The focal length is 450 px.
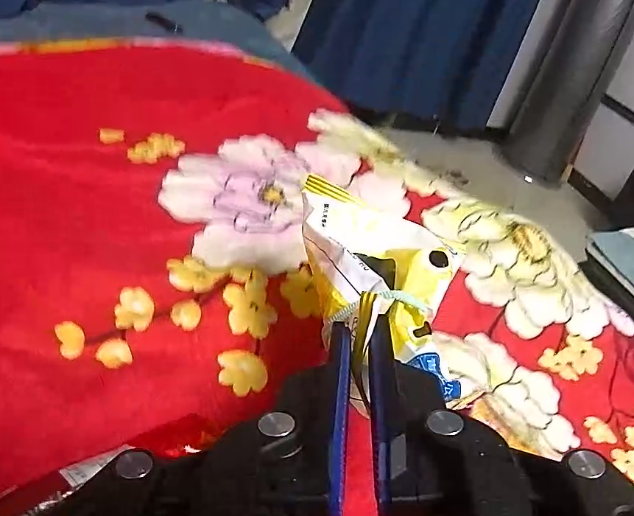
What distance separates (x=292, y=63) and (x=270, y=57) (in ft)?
0.247

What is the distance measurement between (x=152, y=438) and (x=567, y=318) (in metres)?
0.258

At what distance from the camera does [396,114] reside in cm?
204.1

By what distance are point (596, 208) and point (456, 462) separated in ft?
8.566

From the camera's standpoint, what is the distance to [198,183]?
0.933ft

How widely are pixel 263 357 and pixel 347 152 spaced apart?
20.8cm

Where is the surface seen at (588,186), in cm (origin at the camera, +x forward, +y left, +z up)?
(220.2, -152.3, 38.5)

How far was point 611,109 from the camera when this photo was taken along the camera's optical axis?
197.6 cm

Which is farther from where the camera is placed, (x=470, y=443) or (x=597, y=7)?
(x=597, y=7)

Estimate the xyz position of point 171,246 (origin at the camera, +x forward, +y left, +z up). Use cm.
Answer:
(23.3, 7.8, 0.5)

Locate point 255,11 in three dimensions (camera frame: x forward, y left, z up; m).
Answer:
(1.196, 0.196, 0.723)

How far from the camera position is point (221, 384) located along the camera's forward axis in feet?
0.603

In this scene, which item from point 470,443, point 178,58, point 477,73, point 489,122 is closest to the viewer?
point 470,443

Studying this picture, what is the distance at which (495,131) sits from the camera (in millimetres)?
2319

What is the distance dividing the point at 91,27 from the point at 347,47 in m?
1.110

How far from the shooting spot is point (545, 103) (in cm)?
199.4

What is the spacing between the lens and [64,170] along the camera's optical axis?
0.812 ft

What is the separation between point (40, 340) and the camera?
0.154 metres

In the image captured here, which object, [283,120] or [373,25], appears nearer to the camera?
[283,120]

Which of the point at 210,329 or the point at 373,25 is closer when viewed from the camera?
the point at 210,329

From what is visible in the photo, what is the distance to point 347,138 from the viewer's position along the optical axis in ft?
1.270

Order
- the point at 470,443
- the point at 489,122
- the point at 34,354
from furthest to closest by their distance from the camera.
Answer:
the point at 489,122 > the point at 34,354 > the point at 470,443

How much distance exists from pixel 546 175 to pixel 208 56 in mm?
2200
